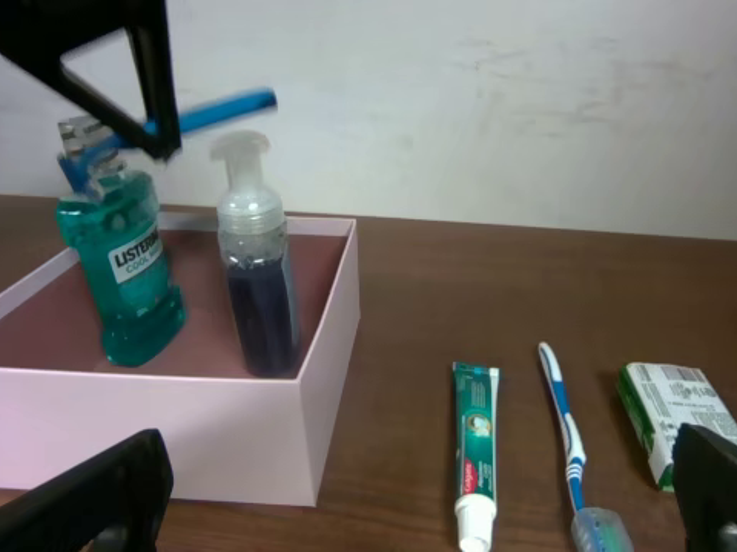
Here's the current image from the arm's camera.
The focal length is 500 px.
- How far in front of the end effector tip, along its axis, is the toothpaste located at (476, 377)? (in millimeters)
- 219 millimetres
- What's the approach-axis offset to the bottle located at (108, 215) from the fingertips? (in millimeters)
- 233 millimetres
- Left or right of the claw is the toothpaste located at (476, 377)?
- right
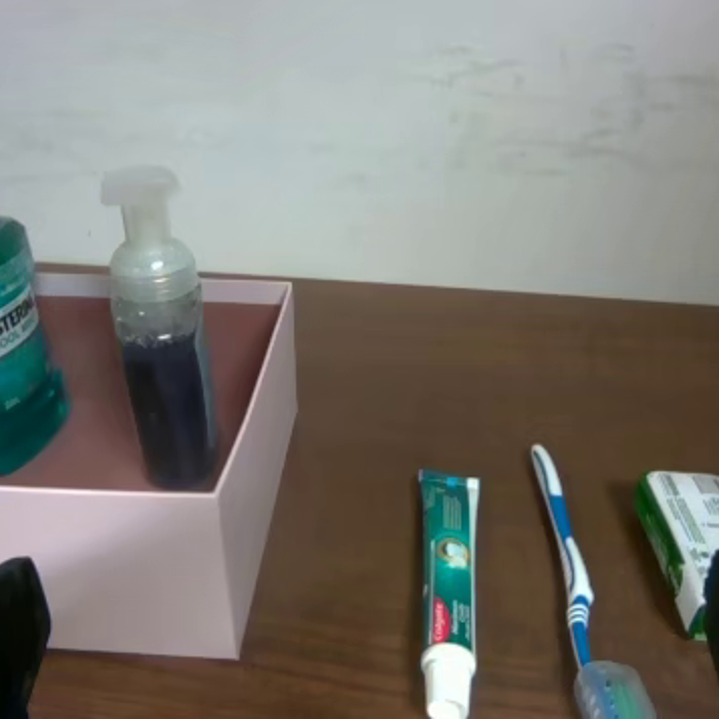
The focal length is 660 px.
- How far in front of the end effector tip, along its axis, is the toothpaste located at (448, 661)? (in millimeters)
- 111 millimetres
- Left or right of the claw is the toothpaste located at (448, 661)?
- right
